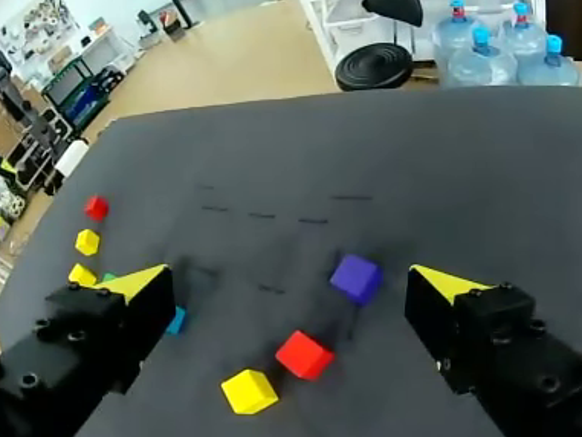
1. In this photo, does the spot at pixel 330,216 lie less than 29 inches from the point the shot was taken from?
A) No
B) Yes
B
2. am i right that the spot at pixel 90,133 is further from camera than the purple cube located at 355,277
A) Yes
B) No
A
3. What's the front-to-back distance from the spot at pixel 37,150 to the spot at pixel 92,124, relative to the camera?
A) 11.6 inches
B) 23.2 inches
B
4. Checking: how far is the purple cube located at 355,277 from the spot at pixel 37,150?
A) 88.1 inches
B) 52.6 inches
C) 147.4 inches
C
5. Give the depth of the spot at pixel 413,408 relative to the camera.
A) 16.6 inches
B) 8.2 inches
B
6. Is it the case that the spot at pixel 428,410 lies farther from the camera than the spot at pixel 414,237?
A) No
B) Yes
A
